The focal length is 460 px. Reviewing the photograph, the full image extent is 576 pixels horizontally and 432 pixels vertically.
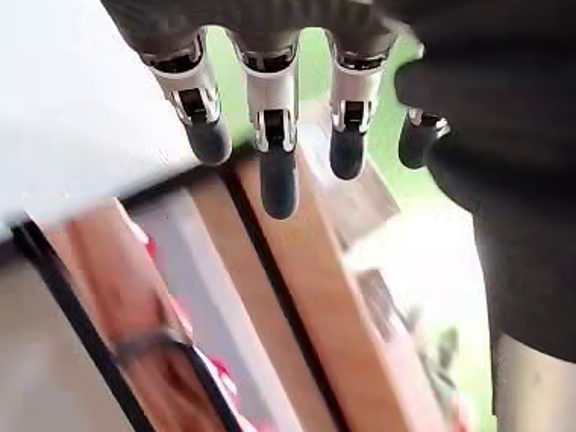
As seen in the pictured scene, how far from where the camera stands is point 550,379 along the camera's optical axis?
68 mm

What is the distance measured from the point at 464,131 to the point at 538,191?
1.3cm

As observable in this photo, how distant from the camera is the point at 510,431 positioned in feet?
0.263

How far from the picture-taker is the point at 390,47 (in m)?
0.136

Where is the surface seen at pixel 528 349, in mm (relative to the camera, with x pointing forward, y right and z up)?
(69, 38, -21)

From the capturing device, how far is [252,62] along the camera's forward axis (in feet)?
0.503

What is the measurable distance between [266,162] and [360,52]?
69mm

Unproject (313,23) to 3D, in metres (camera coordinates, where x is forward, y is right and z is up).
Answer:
(0.096, 0.005, 0.037)

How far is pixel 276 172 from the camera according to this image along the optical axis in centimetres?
19.5

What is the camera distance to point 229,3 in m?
0.089

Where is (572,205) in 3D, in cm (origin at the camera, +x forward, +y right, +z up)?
(5.3, 3.4, 0.1)

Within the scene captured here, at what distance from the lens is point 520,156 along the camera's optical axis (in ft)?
0.185

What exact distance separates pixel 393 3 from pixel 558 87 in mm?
24

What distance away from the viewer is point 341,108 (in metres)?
0.178

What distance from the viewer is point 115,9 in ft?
0.348
